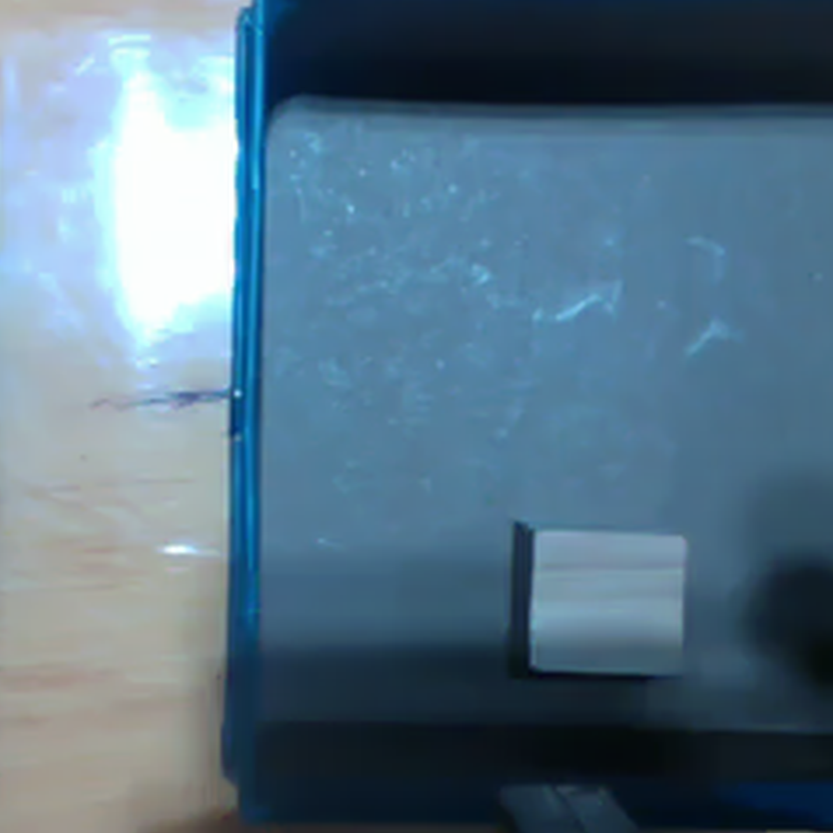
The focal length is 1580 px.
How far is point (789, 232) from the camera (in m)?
0.33
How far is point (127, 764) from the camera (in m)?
0.34
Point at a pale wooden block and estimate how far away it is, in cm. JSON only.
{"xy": [607, 575], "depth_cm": 30.0}
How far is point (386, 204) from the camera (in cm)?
33.2
